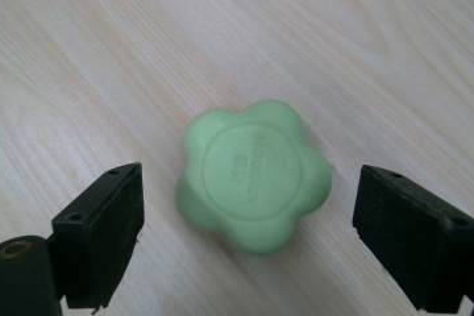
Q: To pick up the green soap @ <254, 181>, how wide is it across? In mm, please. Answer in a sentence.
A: To fit around the green soap @ <254, 181>, the fingers should spread 58 mm.
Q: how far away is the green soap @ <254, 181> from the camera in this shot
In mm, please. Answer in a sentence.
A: Relative to the camera, the green soap @ <254, 181> sits at a depth of 111 mm.
